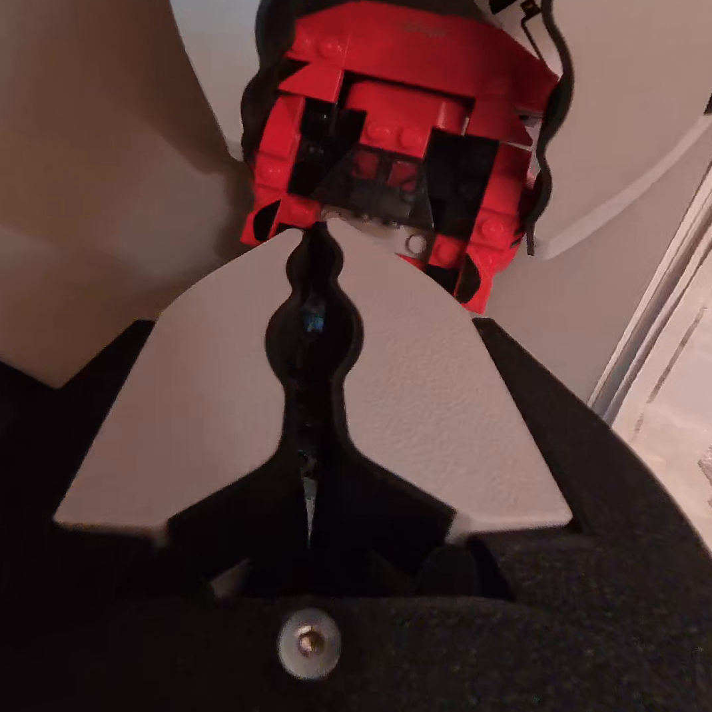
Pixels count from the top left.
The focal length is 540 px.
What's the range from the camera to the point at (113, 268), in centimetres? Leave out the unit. 17.1
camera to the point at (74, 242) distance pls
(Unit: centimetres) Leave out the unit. 17.1
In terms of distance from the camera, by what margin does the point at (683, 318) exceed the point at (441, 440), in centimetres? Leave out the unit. 7.2
